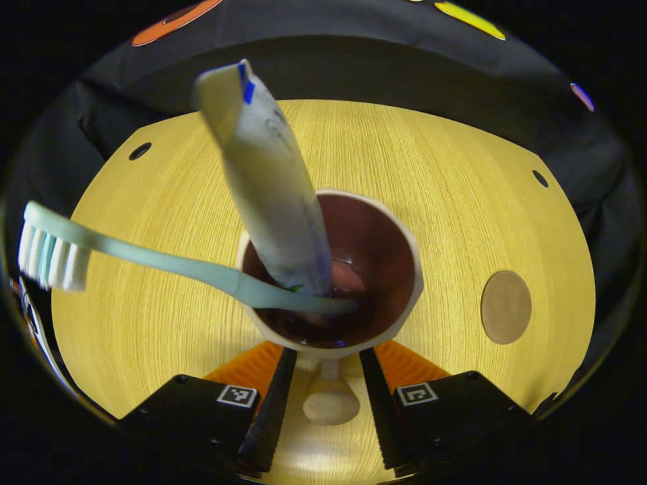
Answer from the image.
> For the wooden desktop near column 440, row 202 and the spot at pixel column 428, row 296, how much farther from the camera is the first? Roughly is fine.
That's about 49 millimeters.
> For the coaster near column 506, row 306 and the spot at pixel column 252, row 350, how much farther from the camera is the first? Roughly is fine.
That's about 48 millimeters.
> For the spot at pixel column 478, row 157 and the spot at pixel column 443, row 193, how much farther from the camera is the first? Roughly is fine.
That's about 46 millimeters.
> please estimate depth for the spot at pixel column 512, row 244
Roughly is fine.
It's roughly 197 millimeters from the lens.
